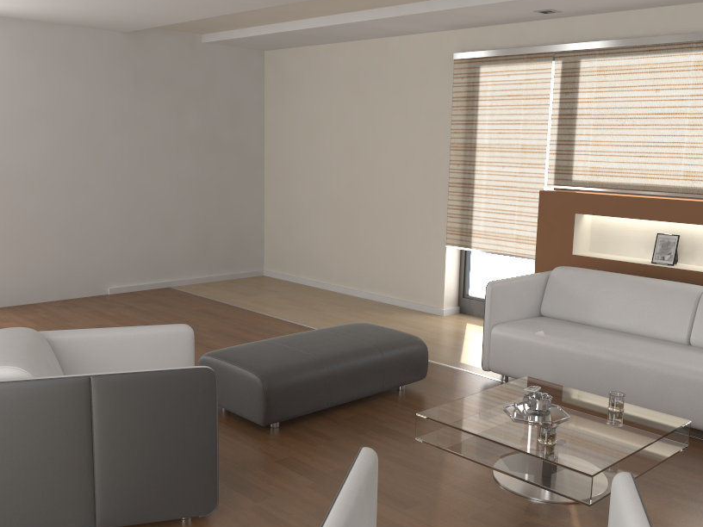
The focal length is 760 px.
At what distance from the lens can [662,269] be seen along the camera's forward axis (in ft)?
17.4

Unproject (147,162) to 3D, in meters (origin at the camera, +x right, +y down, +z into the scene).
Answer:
(-2.03, -1.01, 7.70)

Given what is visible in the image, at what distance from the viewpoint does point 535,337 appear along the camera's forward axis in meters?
4.72

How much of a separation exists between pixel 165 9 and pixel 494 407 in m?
4.16

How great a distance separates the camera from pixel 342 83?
7645 mm

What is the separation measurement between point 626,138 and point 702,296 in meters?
1.44

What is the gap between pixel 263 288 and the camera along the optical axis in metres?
8.04

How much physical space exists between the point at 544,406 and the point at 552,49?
334 cm

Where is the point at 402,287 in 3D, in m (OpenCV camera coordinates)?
(0.49, 0.23, 7.29)

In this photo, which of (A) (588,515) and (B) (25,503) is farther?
(A) (588,515)

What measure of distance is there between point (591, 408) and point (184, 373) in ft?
6.35

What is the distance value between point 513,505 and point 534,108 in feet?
12.1

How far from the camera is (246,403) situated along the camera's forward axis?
4055 mm

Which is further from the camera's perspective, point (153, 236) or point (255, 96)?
point (255, 96)

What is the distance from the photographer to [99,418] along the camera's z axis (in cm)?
284

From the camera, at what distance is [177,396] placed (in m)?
2.92

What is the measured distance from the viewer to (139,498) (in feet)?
9.62

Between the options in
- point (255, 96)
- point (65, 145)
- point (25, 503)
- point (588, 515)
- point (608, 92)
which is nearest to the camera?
point (25, 503)

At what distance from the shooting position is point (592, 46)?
221 inches

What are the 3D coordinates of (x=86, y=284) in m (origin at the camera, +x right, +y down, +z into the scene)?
(-2.55, 0.20, 7.43)

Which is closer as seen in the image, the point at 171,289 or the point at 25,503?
the point at 25,503

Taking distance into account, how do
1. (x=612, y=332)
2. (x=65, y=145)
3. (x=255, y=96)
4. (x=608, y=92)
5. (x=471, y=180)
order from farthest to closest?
(x=255, y=96), (x=65, y=145), (x=471, y=180), (x=608, y=92), (x=612, y=332)

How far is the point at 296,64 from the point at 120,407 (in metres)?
5.90
